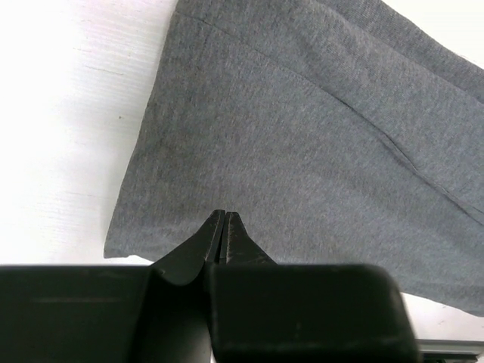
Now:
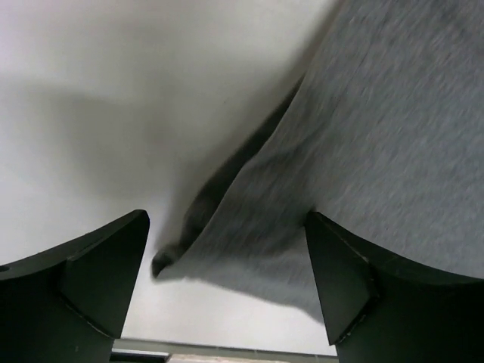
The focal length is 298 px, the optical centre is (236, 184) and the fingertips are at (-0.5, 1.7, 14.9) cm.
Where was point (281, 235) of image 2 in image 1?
[173, 206]
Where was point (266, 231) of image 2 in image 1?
[161, 202]
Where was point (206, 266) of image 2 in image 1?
[130, 233]
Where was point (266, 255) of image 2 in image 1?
[169, 222]
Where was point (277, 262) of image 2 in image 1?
[180, 227]
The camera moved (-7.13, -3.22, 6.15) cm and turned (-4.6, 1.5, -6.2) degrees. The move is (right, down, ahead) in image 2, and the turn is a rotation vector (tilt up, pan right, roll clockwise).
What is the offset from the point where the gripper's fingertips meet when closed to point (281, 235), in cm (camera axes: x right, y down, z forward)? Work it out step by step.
Match in image 1: (173, 206)
Lens distortion: small
With the camera's turn undone = (173, 206) rotated by (4.6, -1.5, 6.2) degrees = (164, 175)
Disparity in x = 164 − 281 = -117 px
Pixels from centre = 164 − 236 = -72 px
Depth = (focal length × move right − pixels from centre × move ahead) ÷ disparity = (298 × (-7.13) − (-72) × 6.15) ÷ (-117) = (-2124.74 − (-442.8)) ÷ (-117) = -1681.94 ÷ (-117) = 14.4 cm
Right of the camera = (x − centre x) × depth ÷ focal length = (281 − 236) × 14.4 ÷ 298 = 2.2 cm
Down from the camera = (y − centre y) × depth ÷ focal length = (235 − 184) × 14.4 ÷ 298 = 2.5 cm
Offset = (right, down, depth) − fingertips = (2.2, 2.5, 14.4) − (-0.5, 1.7, 14.9) = (2.7, 0.8, -0.5) cm
Between the fingers? maybe
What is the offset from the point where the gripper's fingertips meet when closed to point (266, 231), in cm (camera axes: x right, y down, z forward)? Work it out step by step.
Match in image 1: (161, 202)
Lens distortion: small
With the camera's turn undone = (161, 202) rotated by (4.6, -1.5, 6.2) degrees = (152, 169)
Disparity in x = 152 − 266 = -114 px
Pixels from centre = 152 − 236 = -84 px
Depth = (focal length × move right − pixels from centre × move ahead) ÷ disparity = (298 × (-7.13) − (-84) × 6.15) ÷ (-114) = (-2124.74 − (-516.6)) ÷ (-114) = -1608.14 ÷ (-114) = 14.1 cm
Right of the camera = (x − centre x) × depth ÷ focal length = (266 − 236) × 14.1 ÷ 298 = 1.4 cm
Down from the camera = (y − centre y) × depth ÷ focal length = (231 − 184) × 14.1 ÷ 298 = 2.2 cm
Offset = (right, down, depth) − fingertips = (1.4, 2.2, 14.1) − (-0.5, 1.7, 14.9) = (1.9, 0.5, -0.8) cm
Between the fingers? yes
